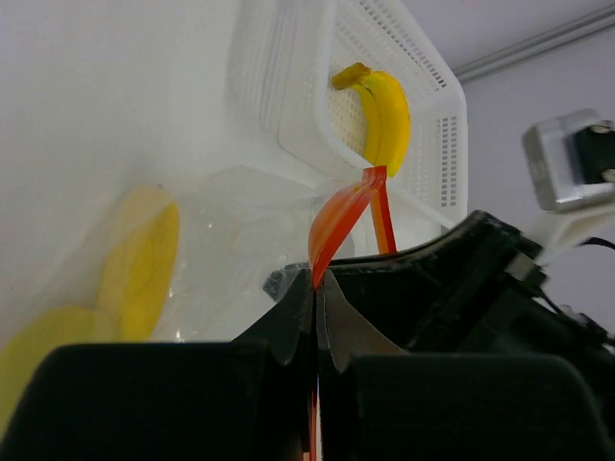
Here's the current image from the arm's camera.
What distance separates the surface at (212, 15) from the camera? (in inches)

15.7 inches.

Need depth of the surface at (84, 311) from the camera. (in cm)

26.9 centimetres.

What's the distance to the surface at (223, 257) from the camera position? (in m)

0.377 metres.

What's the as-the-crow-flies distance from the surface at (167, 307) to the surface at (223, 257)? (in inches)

2.9 inches.

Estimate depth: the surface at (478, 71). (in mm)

785 millimetres.

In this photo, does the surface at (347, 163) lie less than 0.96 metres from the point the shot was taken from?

Yes.

